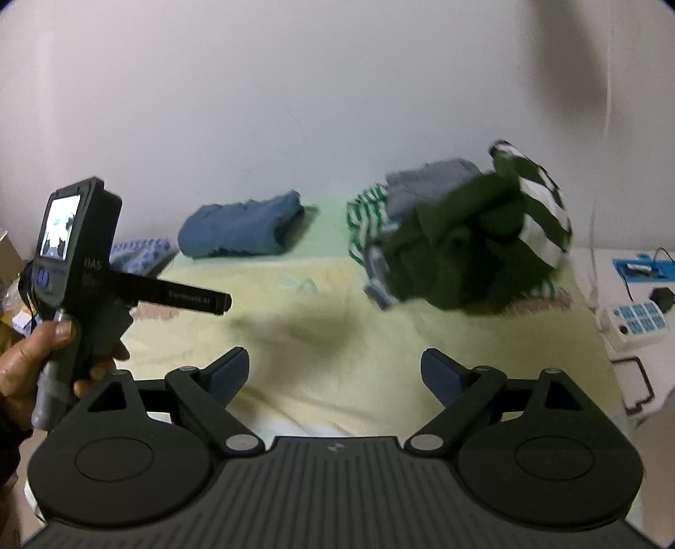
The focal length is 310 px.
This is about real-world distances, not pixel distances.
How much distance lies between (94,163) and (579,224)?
1.39 metres

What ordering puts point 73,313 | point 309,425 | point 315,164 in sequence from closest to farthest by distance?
point 73,313 → point 309,425 → point 315,164

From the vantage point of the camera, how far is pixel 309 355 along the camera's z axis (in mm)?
384

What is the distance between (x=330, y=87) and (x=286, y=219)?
0.940 feet

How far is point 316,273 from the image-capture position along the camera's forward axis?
51.8 centimetres

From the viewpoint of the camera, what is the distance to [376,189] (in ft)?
1.88

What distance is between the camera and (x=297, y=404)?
0.33m

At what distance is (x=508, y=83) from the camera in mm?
481

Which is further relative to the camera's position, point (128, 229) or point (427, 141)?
point (128, 229)

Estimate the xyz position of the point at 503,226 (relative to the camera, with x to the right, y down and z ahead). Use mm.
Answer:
(181, -53, 308)

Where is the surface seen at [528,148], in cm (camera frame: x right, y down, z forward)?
(41.6, -27.4, 55.4)

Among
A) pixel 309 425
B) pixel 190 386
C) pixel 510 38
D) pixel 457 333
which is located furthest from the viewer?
pixel 510 38

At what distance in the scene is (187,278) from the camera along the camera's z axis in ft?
1.86

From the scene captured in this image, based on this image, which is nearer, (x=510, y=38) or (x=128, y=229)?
(x=510, y=38)

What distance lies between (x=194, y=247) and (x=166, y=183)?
306 mm

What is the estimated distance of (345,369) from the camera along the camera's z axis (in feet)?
1.18

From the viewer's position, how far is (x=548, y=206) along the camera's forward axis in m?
0.32

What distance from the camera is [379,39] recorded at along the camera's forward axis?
0.48 m

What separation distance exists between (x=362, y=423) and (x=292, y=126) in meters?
0.58

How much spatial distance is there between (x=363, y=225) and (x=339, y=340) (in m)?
0.22

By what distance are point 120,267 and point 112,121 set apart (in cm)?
41.2

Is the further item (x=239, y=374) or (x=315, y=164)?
(x=315, y=164)

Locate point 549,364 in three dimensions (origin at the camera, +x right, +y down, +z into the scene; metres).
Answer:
(0.252, 0.107, 0.303)
